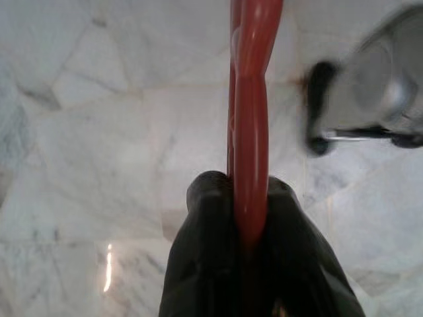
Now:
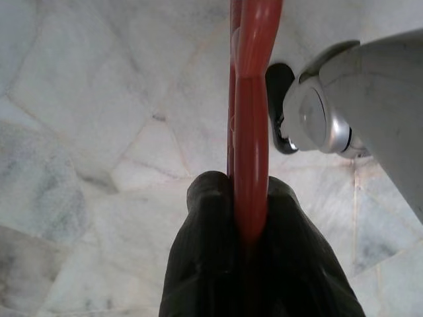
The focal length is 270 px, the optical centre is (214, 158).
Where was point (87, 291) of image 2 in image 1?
[34, 221]
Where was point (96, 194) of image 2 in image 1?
[38, 110]
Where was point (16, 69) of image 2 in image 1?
out of view
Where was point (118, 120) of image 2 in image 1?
[57, 25]
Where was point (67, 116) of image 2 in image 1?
[3, 19]
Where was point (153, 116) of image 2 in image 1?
[93, 20]
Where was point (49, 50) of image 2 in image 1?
out of view
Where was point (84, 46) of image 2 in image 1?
out of view
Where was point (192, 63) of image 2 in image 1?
out of view
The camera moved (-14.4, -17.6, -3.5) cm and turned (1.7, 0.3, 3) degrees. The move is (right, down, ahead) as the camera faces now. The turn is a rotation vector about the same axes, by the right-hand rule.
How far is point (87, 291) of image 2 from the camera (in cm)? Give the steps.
Same point in image 1: (34, 221)
Lens distortion: small
Without the rotation = (34, 221) rotated by (-1.7, -0.3, -3) degrees = (34, 239)
Parallax in x = 34 − 87 = -53 px
Pixels from centre = 34 − 214 = -180 px
Depth = (focal length × move right − pixels from centre × move ahead) ÷ parallax = (270 × (-14.4) − (-180) × (-3.5)) ÷ (-53) = (-3888 − 630) ÷ (-53) = -4518 ÷ (-53) = 85.2 cm
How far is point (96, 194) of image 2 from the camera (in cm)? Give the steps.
Same point in image 1: (38, 110)
Lens distortion: small
Without the rotation = (38, 110) rotated by (-1.7, -0.3, -3) degrees = (35, 127)
Parallax in y = 127 − 194 = -67 px
Pixels from centre = 127 − 158 = -31 px
Depth = (focal length × move down − pixels from centre × move ahead) ÷ parallax = (270 × (-17.6) − (-31) × (-3.5)) ÷ (-67) = (-4752 − 108.5) ÷ (-67) = -4860.5 ÷ (-67) = 72.5 cm
